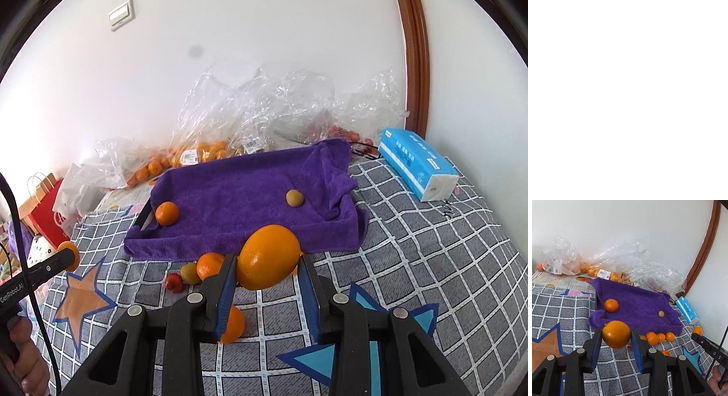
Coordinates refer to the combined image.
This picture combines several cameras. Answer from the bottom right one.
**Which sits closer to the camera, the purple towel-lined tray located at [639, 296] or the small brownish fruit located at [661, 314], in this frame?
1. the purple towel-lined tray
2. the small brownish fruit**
2

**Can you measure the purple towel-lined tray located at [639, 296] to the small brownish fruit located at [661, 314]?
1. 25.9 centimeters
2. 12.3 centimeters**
2

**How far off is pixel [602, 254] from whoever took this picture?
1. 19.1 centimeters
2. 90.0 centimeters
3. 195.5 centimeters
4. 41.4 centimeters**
4

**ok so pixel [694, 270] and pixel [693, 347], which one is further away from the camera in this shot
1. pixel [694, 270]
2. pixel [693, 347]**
1

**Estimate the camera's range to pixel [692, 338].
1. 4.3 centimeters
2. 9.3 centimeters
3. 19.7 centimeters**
3

